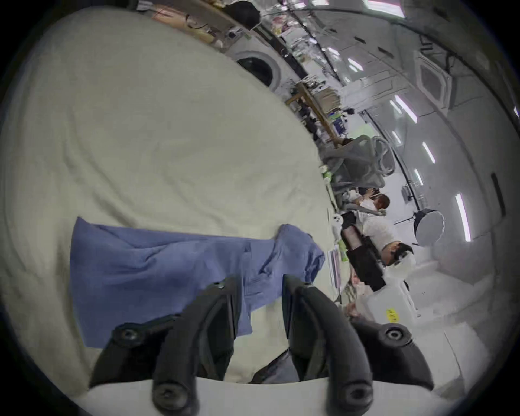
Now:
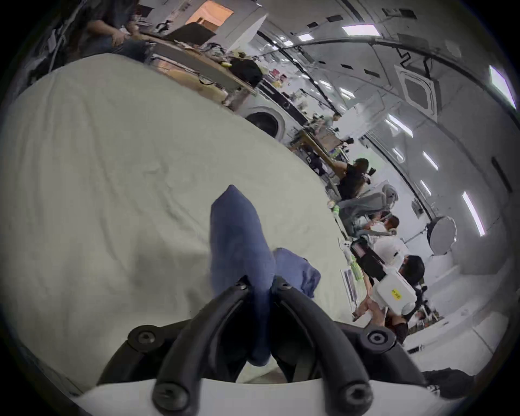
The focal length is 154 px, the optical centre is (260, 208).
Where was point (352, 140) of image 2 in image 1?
[352, 112]
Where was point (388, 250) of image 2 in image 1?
[379, 233]
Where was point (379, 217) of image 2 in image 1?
[370, 193]
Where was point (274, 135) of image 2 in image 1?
[267, 83]
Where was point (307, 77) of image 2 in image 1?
[314, 42]
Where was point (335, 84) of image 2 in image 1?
[344, 54]
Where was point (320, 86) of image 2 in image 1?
[327, 54]
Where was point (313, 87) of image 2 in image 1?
[320, 54]
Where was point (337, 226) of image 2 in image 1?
[327, 195]
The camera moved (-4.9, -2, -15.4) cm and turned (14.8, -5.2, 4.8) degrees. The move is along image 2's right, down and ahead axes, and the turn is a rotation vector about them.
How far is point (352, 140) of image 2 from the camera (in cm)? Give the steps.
Same point in image 1: (352, 112)
Lens distortion: too large to triangulate
Depth ≈ 366.6 cm
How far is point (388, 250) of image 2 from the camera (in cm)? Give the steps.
Same point in image 1: (379, 233)
Lens distortion: too large to triangulate
Depth ≈ 89.5 cm
